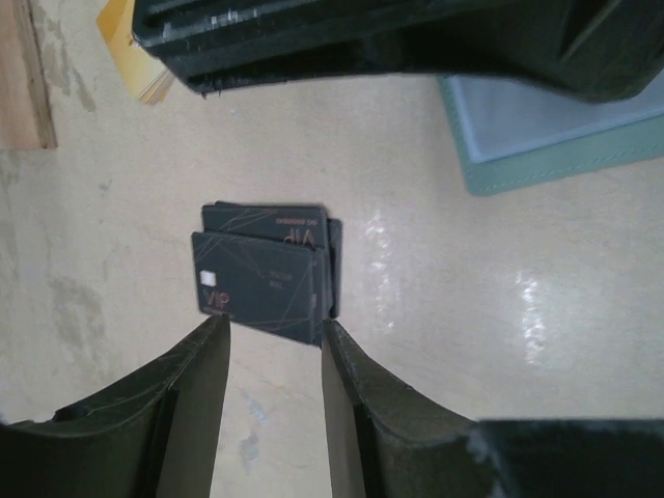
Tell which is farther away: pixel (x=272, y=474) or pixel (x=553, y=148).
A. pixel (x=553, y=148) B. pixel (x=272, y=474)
B
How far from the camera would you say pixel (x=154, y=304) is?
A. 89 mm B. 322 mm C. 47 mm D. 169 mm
B
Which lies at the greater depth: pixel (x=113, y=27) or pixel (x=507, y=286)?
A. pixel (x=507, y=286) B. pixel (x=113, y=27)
B
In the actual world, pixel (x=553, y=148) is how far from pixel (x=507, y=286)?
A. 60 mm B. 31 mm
A
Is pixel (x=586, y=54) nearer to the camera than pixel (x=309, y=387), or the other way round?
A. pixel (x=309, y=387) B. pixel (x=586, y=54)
B
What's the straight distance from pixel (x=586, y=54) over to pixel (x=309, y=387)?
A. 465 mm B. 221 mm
B
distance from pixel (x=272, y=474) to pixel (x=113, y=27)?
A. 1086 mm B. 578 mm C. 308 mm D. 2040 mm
C
